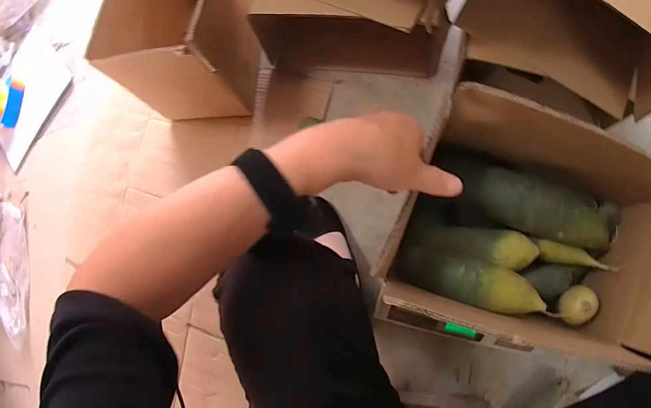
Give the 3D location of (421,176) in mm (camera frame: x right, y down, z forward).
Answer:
(76, -22, 319)

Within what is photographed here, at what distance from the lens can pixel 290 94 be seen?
2.707 ft

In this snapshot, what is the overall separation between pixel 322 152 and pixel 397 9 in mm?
415

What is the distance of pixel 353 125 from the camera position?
0.960 ft

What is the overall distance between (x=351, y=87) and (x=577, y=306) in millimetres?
586

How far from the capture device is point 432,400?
694 millimetres

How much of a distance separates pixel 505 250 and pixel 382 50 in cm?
51.4

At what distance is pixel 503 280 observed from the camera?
0.43 m

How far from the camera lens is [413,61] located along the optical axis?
789mm

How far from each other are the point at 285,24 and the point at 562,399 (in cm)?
99.2

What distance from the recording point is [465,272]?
0.45 metres

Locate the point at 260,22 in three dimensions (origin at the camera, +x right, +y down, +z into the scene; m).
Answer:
(-0.156, -0.410, 0.863)

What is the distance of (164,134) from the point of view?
0.86m

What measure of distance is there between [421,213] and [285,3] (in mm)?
395

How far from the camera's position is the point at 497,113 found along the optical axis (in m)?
0.39

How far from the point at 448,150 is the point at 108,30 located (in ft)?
1.94

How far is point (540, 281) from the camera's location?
0.48 m

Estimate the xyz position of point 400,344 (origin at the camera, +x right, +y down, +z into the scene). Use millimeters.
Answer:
(137, 269, 739)
